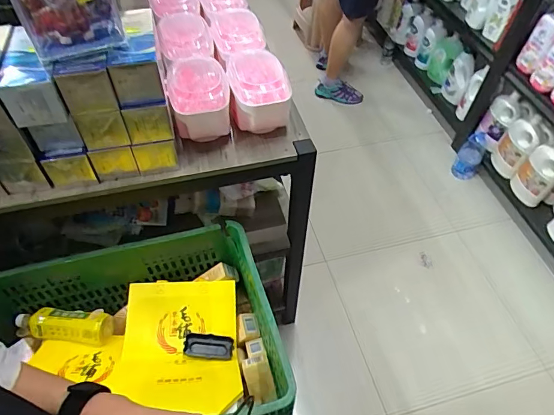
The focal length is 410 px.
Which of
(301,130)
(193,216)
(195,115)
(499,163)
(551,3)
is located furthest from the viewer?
(499,163)

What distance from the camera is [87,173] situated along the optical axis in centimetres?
74.4

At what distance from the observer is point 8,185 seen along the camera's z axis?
73.1 centimetres

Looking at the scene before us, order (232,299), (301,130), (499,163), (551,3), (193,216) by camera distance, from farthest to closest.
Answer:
1. (499,163)
2. (551,3)
3. (193,216)
4. (232,299)
5. (301,130)

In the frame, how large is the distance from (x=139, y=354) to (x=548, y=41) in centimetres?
161.8

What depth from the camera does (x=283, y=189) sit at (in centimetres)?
115.7

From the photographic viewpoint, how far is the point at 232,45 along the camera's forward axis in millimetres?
877

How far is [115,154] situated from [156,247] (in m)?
0.265

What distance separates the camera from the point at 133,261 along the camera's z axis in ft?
3.019

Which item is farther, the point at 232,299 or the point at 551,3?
the point at 551,3

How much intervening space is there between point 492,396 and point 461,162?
1018 millimetres

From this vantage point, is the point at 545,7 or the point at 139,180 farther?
the point at 545,7

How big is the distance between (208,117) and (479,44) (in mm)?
1614

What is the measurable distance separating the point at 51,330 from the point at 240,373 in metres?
0.439

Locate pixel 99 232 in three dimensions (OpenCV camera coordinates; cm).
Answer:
(-44.0, 6.3, 101.3)

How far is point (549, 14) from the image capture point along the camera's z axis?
139.7 cm

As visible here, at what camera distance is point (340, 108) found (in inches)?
96.81

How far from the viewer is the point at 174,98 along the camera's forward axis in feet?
2.562

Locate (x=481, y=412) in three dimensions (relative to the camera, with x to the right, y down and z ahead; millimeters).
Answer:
(663, 663, 1328)

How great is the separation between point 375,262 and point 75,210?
46.00 inches

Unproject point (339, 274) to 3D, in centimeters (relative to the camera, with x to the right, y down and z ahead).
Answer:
(24.4, 26.0, 159.4)

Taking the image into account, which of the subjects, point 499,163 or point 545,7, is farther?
point 499,163

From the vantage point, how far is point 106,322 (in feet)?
3.096
